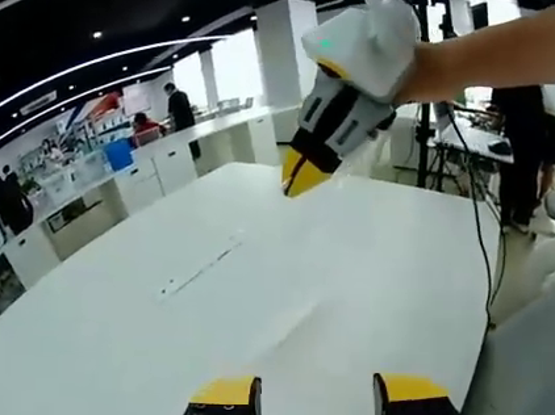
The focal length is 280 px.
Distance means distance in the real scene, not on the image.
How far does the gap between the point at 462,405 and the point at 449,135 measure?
805mm

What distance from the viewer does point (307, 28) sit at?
379.9cm

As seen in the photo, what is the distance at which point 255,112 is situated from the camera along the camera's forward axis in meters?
3.528

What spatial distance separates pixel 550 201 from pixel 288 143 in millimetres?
3543

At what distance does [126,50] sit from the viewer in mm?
3928

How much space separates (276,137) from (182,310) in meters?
4.199

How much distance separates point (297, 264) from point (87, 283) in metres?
0.616

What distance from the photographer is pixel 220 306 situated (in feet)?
1.622

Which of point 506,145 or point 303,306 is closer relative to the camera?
point 303,306

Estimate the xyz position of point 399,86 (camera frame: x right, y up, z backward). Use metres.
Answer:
(0.091, 0.100, -0.191)

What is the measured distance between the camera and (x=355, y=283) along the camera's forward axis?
485 mm

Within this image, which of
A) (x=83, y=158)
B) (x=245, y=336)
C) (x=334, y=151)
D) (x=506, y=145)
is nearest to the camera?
(x=334, y=151)

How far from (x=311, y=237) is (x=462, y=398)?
1.570 feet

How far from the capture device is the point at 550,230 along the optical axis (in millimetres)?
1316

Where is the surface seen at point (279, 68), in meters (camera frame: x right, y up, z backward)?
(-0.029, 2.227, -4.067)

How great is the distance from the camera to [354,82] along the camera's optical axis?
0.628 ft

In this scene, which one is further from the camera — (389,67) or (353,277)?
(353,277)

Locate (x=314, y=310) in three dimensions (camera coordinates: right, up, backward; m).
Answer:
(0.062, -0.174, -0.446)

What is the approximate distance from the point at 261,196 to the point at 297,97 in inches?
141.82

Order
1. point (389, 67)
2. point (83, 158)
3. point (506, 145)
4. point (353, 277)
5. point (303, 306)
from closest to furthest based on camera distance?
point (389, 67) < point (303, 306) < point (353, 277) < point (506, 145) < point (83, 158)

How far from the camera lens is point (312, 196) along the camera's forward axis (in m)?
0.850

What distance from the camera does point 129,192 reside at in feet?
7.198

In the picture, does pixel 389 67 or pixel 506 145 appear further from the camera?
pixel 506 145
